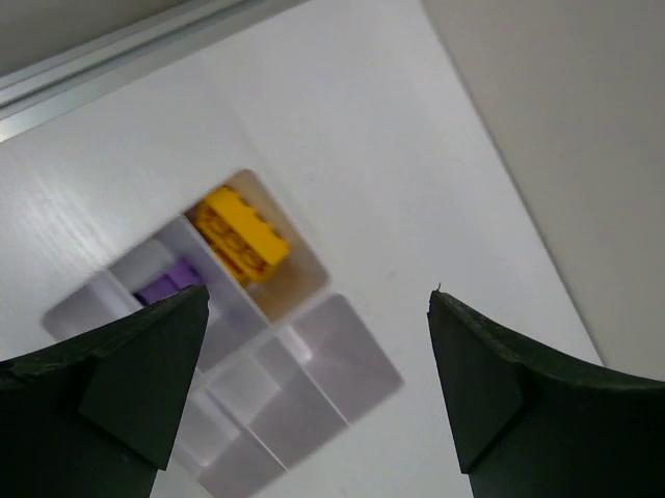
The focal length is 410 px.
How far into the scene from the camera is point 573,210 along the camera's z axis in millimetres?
559

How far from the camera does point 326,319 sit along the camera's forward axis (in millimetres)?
285

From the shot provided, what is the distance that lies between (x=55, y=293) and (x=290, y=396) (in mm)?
206

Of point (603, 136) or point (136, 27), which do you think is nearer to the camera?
point (136, 27)

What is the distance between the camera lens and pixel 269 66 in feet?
1.33

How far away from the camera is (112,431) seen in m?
0.09

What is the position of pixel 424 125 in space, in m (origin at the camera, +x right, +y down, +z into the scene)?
(0.115, -0.160, 0.509)

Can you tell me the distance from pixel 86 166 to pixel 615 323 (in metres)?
0.73

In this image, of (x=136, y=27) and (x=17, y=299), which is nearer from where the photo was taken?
(x=17, y=299)

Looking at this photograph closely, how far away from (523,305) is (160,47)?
0.55 m

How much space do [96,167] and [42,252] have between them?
7.6cm

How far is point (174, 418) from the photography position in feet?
0.40

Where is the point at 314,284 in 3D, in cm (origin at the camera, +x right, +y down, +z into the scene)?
(-1.2, 2.2, 27.7)

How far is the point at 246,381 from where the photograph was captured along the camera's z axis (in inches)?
14.54

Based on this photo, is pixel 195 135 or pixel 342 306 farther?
pixel 195 135

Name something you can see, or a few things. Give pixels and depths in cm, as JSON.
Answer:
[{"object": "purple brick", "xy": [168, 283], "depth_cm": 28.3}, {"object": "yellow brick", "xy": [241, 234], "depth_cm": 26.6}]

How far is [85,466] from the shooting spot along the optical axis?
0.08 meters

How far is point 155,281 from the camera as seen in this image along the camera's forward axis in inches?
10.94
